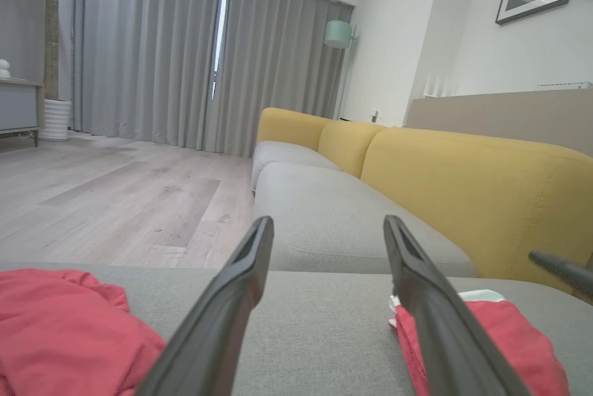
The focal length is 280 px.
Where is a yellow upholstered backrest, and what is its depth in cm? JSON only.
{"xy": [512, 196], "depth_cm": 73.6}
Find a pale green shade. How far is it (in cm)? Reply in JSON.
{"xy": [337, 39], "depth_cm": 293.5}
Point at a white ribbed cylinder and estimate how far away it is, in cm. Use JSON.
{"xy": [58, 109], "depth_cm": 231.3}
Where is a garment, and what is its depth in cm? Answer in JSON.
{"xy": [55, 340], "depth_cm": 18.4}
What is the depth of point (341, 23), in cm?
288.4
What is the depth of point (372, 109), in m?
2.480
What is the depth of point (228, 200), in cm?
183.0
